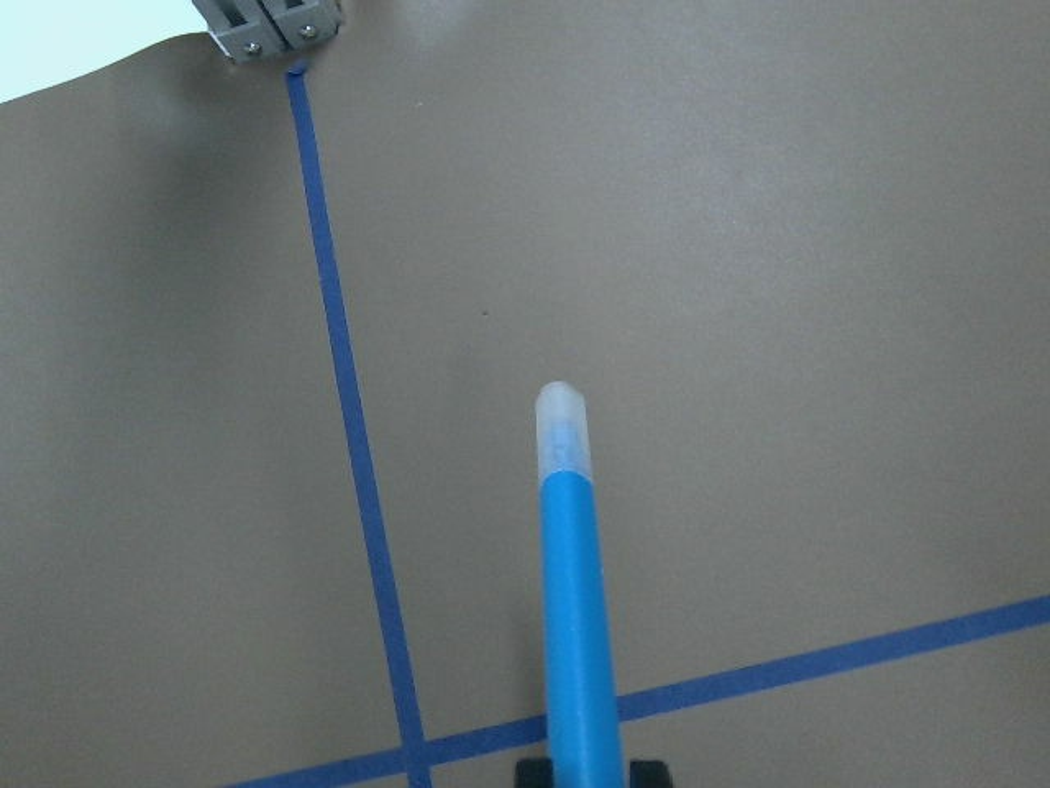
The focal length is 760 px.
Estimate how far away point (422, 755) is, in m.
0.245
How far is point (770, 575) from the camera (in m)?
0.252
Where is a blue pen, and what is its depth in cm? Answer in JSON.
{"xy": [581, 688], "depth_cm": 16.2}
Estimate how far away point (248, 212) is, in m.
0.327
